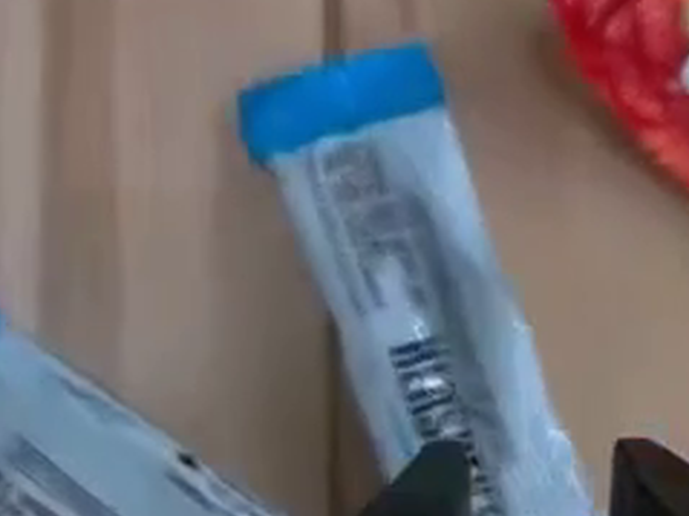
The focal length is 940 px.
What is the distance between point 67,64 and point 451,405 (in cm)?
7.9

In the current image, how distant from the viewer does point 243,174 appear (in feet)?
0.51

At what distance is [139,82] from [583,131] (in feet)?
0.24

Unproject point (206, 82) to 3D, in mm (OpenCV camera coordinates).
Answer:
(-21, -28, 158)

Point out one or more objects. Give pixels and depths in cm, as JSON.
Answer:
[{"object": "bar", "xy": [419, 338], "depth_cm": 14.0}]

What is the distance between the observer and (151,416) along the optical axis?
0.15m

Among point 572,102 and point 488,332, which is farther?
point 572,102

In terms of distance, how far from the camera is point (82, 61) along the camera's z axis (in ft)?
0.51

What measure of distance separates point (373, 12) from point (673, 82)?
2.04 inches

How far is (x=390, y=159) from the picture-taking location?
0.15 metres

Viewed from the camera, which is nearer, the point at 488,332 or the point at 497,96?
the point at 488,332

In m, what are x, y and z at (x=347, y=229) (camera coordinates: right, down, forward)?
(0.001, -0.004, 0.145)

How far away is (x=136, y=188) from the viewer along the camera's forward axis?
15.3 centimetres

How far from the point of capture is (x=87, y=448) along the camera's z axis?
135 mm

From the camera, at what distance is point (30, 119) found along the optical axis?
15.3 centimetres

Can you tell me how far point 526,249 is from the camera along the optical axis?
6.29 inches

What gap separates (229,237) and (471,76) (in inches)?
1.97
